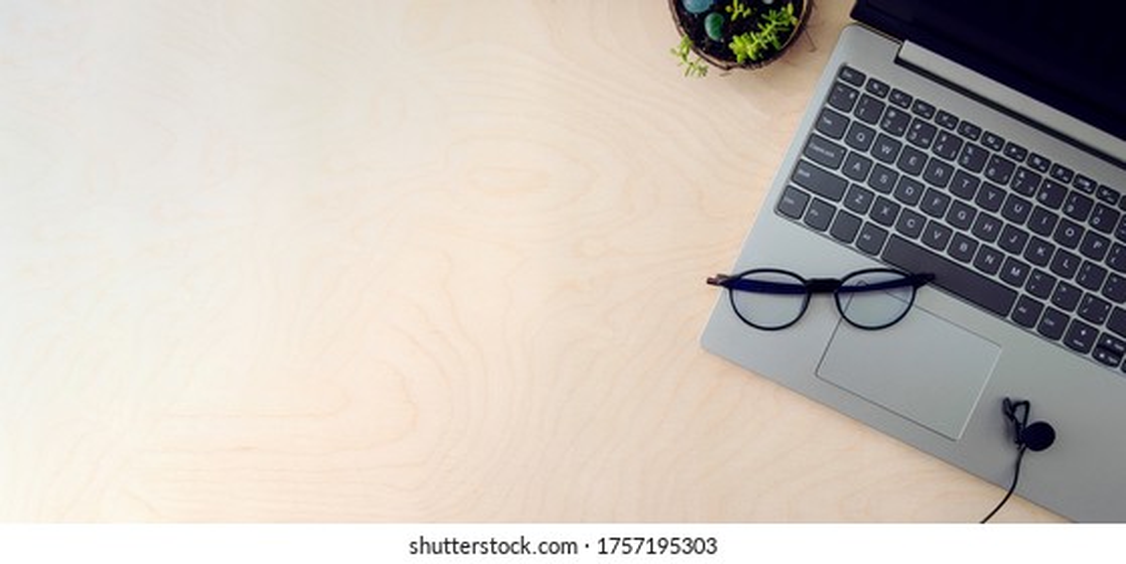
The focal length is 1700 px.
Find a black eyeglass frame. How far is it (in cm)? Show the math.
Pixel: (818, 289)
Edges: (708, 283), (933, 280)
Apparent size = √((933 - 708)² + (283 - 280)²) = 225 px
True size ≈ 14.4 cm
Depth = focal length · true size / apparent size = 1700 · 14.4 / 225 = 108.8 cm
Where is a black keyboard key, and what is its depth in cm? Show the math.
Pixel: (951, 276)
Edges: (887, 244), (1012, 305)
Apparent size = √((1012 - 887)² + (305 - 244)²) = 139 px
True size ≈ 8.9 cm
Depth = focal length · true size / apparent size = 1700 · 8.9 / 139 = 108.8 cm
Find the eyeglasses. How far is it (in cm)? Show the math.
Pixel: (796, 291)
Edges: (708, 283), (933, 278)
Apparent size = √((933 - 708)² + (283 - 278)²) = 225 px
True size ≈ 14.5 cm
Depth = focal length · true size / apparent size = 1700 · 14.5 / 225 = 109.6 cm
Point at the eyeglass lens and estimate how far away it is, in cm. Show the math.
Pixel: (875, 299)
Edges: (836, 303), (913, 295)
Apparent size = √((913 - 836)² + (303 - 295)²) = 77 px
True size ≈ 4.9 cm
Depth = focal length · true size / apparent size = 1700 · 4.9 / 77 = 108.2 cm
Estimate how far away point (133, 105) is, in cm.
115.2
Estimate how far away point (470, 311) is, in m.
1.13
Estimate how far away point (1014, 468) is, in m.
1.09
